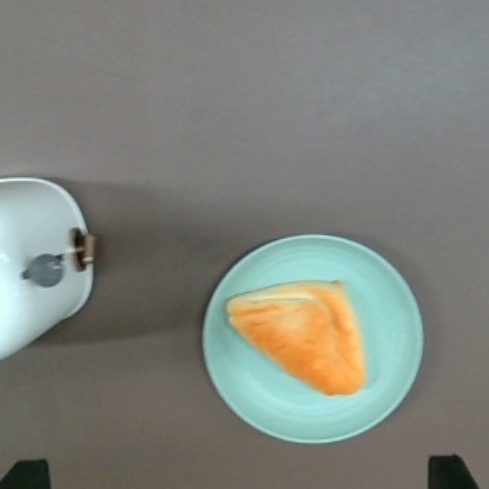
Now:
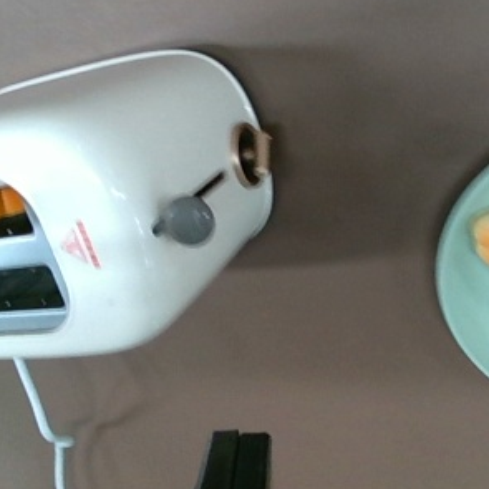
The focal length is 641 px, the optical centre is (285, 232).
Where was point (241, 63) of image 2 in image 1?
[77, 192]
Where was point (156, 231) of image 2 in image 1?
[25, 276]
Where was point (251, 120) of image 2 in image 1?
[82, 228]
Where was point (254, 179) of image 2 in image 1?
[82, 265]
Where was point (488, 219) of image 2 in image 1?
[235, 299]
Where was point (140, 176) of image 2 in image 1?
[17, 241]
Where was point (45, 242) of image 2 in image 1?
out of view
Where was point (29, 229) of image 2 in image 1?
out of view
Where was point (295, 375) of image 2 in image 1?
[95, 433]
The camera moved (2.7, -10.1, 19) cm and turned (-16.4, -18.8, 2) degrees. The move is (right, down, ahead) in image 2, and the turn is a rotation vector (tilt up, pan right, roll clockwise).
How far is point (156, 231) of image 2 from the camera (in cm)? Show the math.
In image 1: (25, 276)
Lens distortion: small
With the camera's turn undone = (25, 276) rotated by (16.4, 18.8, -2) degrees = (245, 97)
Disparity in y = 97 − 231 = -134 px
Pixels from centre = 97 − 232 = -135 px
Depth = (focal length × move down − pixels from centre × move ahead) ÷ disparity = (641 × (-10.1) − (-135) × 19) ÷ (-134) = (-6474.1 − (-2565)) ÷ (-134) = -3909.1 ÷ (-134) = 29.2 cm
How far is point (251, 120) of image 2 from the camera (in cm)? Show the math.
In image 1: (82, 228)
Lens distortion: small
With the camera's turn undone = (82, 228) rotated by (16.4, 18.8, -2) degrees = (293, 46)
Disparity in y = 46 − 120 = -74 px
Pixels from centre = 46 − 232 = -186 px
Depth = (focal length × move down − pixels from centre × move ahead) ÷ disparity = (641 × (-10.1) − (-186) × 19) ÷ (-74) = (-6474.1 − (-3534)) ÷ (-74) = -2940.1 ÷ (-74) = 39.7 cm
